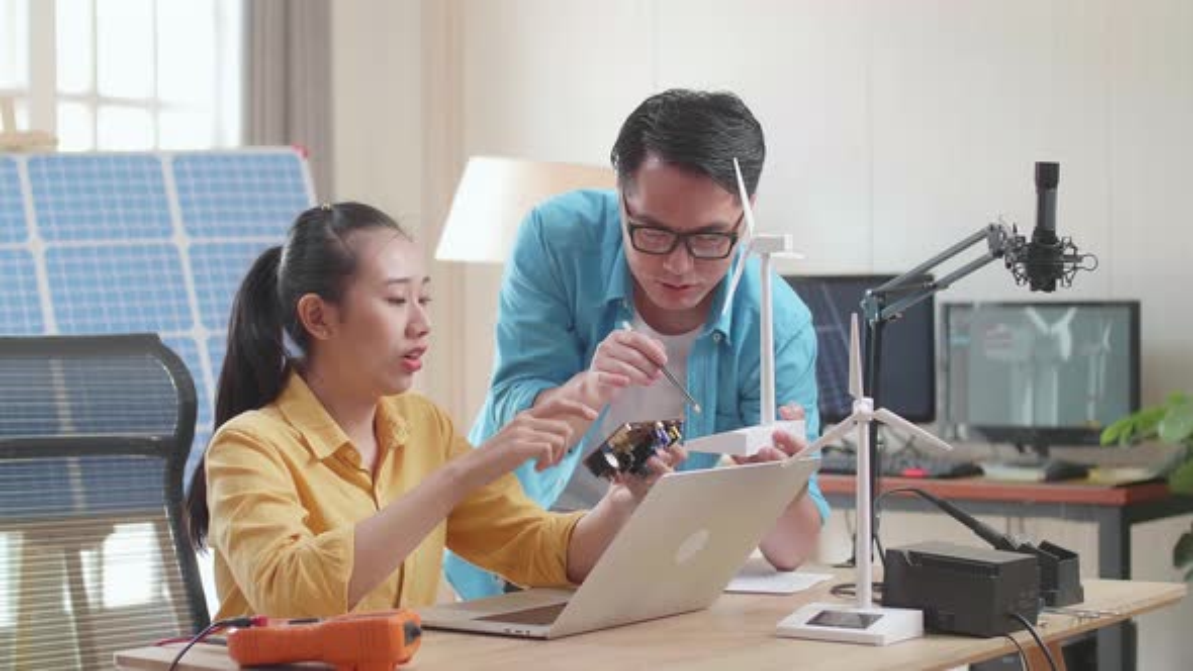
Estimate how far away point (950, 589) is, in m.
1.884
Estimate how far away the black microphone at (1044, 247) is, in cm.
197.2
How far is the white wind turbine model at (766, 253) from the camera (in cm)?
198.6
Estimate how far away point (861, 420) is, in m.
1.894
